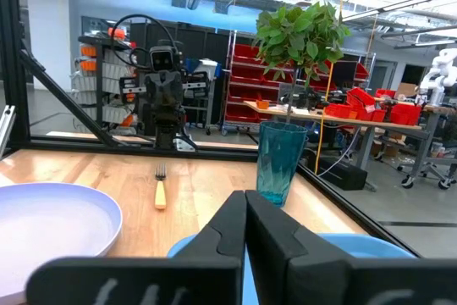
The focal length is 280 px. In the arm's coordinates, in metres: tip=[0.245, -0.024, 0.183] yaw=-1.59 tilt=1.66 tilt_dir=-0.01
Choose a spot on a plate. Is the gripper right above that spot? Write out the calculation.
Plate: pixel (18, 225)
Spot straight below the gripper: below the image
Gap right in the image ≈ -0.266 m
Gap up in the image ≈ 0.233 m
Image right, in the arm's axes = (cos(yaw), sin(yaw)) = (cos(-1.59), sin(-1.59)) = (-0.019, -1.000)
Image up, in the arm's axes = (-sin(yaw), cos(yaw)) = (1.000, -0.019)
Move = gap right × image right + gap up × image up = -0.266 × (-0.019, -1.000) + 0.233 × (1.000, -0.019) = (0.238, 0.262) m
Target = tip + move = (0.245, -0.024) + (0.238, 0.262) = (0.483, 0.238) m
Distance to move = √(0.238² + 0.262²) = 0.354 m
Lined up (within 0.02 m)? 0.354 ≥ 0.02, so no
